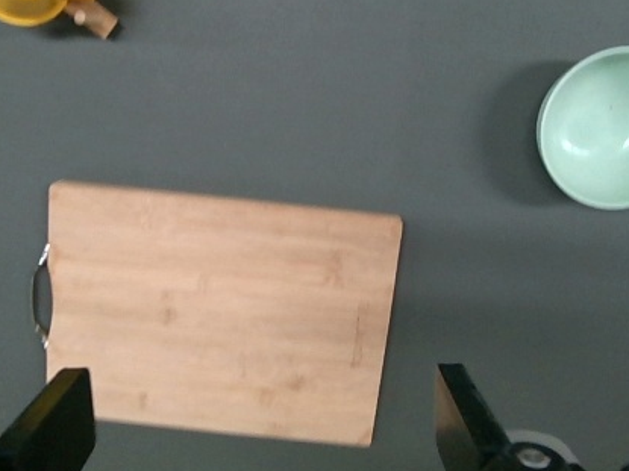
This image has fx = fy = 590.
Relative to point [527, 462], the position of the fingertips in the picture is higher.
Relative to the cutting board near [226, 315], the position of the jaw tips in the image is lower.
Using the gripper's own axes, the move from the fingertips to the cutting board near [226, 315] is 6 centimeters to the left, 10 centimeters down and 40 centimeters forward.
